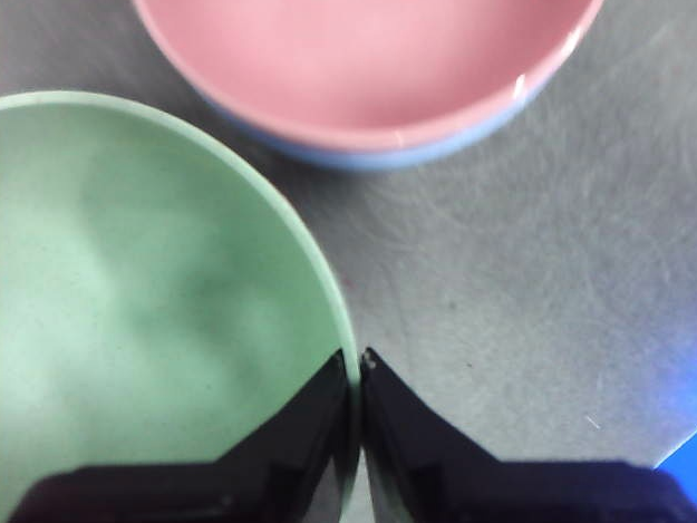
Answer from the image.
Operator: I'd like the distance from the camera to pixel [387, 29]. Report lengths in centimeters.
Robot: 23.8 centimeters.
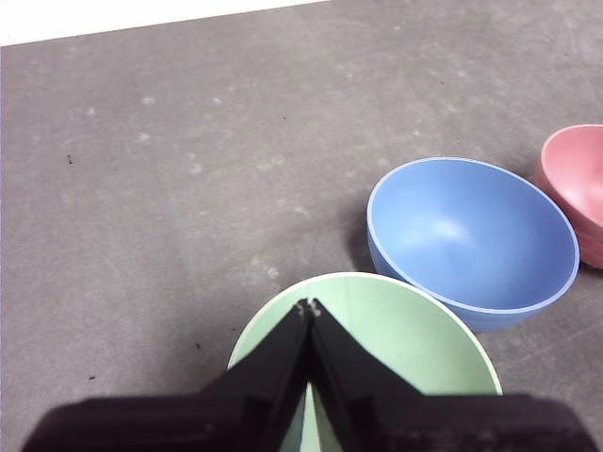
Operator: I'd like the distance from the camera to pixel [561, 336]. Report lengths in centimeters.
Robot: 33.9 centimeters.
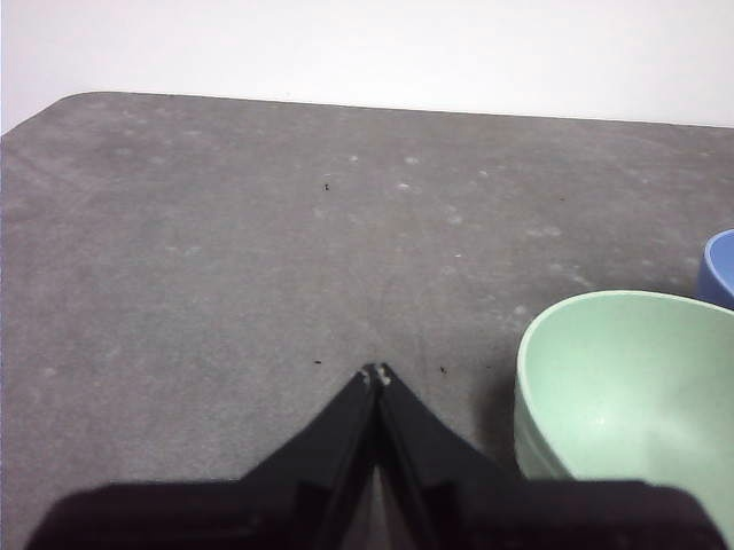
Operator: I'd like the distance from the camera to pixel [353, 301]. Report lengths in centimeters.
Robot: 36.1 centimeters.
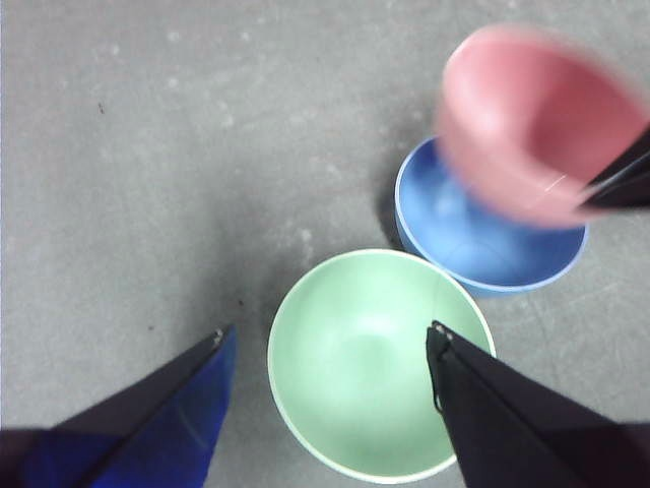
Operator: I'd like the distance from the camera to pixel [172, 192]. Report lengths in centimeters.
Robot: 44.5 centimeters.
